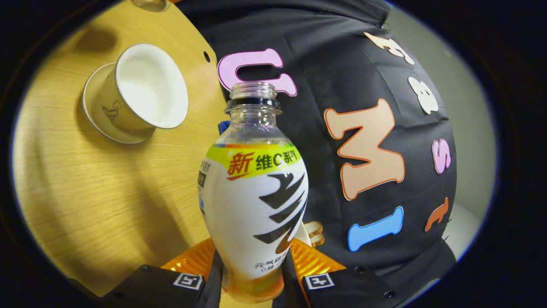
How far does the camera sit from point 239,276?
8 centimeters
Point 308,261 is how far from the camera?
9 centimeters
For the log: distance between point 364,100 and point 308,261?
72 centimeters
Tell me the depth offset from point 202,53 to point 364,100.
10 centimeters
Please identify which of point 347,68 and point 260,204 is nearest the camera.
point 260,204
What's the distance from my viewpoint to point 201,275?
6 centimeters
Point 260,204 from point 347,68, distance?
82 centimeters
